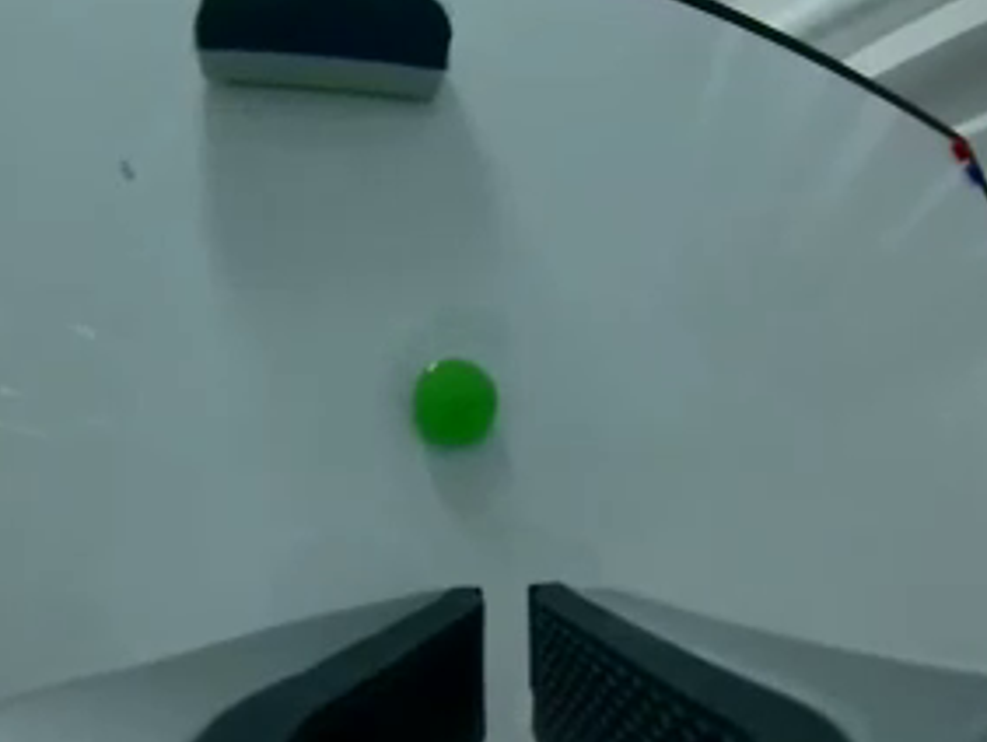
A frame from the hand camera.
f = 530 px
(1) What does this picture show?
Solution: A robot gripper faces a glossy white surface with a round green object in the middle, a dark block with a pale edge near the top, and a thin dark cable at the upper right.
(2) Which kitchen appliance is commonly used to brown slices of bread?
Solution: A toaster
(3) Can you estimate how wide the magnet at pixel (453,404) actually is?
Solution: 3.0 centimeters
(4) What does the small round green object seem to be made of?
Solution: Shiny plastic
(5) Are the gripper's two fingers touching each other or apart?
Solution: Slightly apart
